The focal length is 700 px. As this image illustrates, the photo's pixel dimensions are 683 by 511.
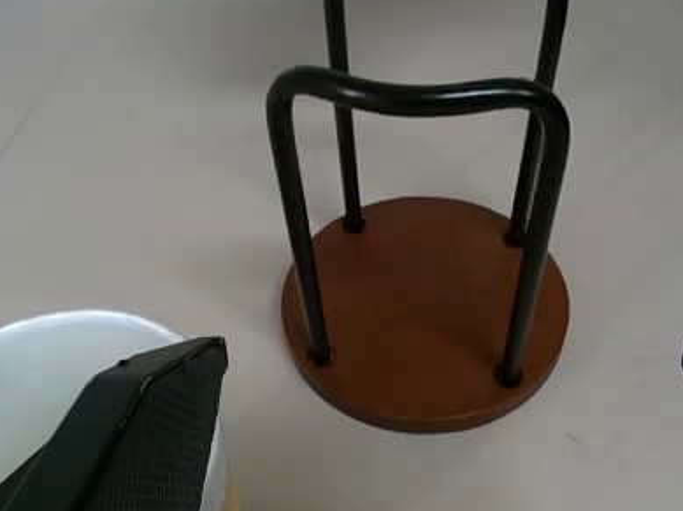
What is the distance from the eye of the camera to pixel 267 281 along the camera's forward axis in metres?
0.272

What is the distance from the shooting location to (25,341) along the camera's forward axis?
16.1cm

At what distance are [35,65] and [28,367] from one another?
283 mm

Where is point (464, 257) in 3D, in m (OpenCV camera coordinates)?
(0.047, 0.001, 0.263)

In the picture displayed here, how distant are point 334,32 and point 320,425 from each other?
12.6cm

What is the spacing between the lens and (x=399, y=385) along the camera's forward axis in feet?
0.746

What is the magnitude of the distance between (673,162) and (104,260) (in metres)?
0.249

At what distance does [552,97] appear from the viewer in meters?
0.142

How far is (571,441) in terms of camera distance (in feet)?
0.711

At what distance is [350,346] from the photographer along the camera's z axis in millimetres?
240

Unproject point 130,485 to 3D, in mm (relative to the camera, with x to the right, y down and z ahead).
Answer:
(-22, 24, 70)

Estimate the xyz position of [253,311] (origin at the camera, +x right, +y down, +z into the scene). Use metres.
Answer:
(-0.033, 0.022, 0.264)

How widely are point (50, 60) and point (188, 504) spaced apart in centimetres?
36.9

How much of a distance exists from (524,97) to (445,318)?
4.63 inches

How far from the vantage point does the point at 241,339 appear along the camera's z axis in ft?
0.842

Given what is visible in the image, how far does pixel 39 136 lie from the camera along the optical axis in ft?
1.154

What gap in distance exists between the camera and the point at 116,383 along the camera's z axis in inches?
3.07
